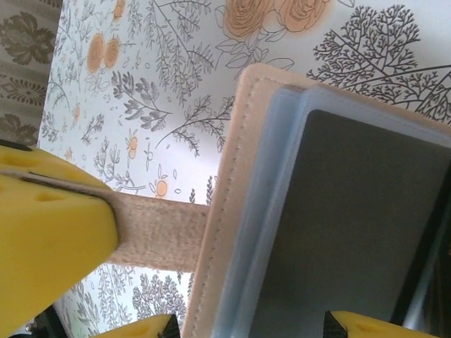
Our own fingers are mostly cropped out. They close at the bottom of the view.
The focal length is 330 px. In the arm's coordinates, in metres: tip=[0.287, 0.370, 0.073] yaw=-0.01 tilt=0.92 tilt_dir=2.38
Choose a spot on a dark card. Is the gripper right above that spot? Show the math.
Dark card: pixel (355, 254)
Where the gripper would land: (259, 325)
Offset right in the picture ~ 0.021 m
Offset up in the picture ~ 0.020 m
Picture right, in the arm's axes = (cos(yaw), sin(yaw)) = (cos(-0.01), sin(-0.01)) = (1.000, -0.010)
Picture up, in the arm's axes = (-sin(yaw), cos(yaw)) = (0.010, 1.000)
Move = offset right * picture right + offset up * picture up = 0.021 * (1.000, -0.010) + 0.020 * (0.010, 1.000) = (0.021, 0.020) m
New position = tip + move = (0.287, 0.370) + (0.021, 0.020) = (0.308, 0.390) m
Length of the move = sqrt(0.021**2 + 0.020**2) = 0.029 m
Lined up (within 0.02 m)? 0.029 >= 0.02, so no
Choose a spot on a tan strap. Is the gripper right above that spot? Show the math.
Tan strap: pixel (157, 236)
Where the gripper would land: (259, 325)
Offset right in the picture ~ -0.015 m
Offset up in the picture ~ 0.026 m
Picture right, in the arm's axes = (cos(yaw), sin(yaw)) = (cos(-0.01), sin(-0.01)) = (1.000, -0.010)
Picture up, in the arm's axes = (-sin(yaw), cos(yaw)) = (0.010, 1.000)
Move = offset right * picture right + offset up * picture up = -0.015 * (1.000, -0.010) + 0.026 * (0.010, 1.000) = (-0.015, 0.026) m
New position = tip + move = (0.287, 0.370) + (-0.015, 0.026) = (0.272, 0.396) m
Length of the move = sqrt((-0.015)**2 + 0.026**2) = 0.030 m
Lined up (within 0.02 m)? 0.030 >= 0.02, so no
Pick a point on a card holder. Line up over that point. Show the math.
Card holder: pixel (263, 254)
Where the gripper would land: (259, 325)
Offset right in the picture ~ 0.006 m
Offset up in the picture ~ 0.021 m
Picture right, in the arm's axes = (cos(yaw), sin(yaw)) = (cos(-0.01), sin(-0.01)) = (1.000, -0.010)
Picture up, in the arm's axes = (-sin(yaw), cos(yaw)) = (0.010, 1.000)
Move = offset right * picture right + offset up * picture up = 0.006 * (1.000, -0.010) + 0.021 * (0.010, 1.000) = (0.006, 0.021) m
New position = tip + move = (0.287, 0.370) + (0.006, 0.021) = (0.293, 0.391) m
Length of the move = sqrt(0.006**2 + 0.021**2) = 0.022 m
Lined up to begin with (within 0.02 m)? 0.022 >= 0.02, so no
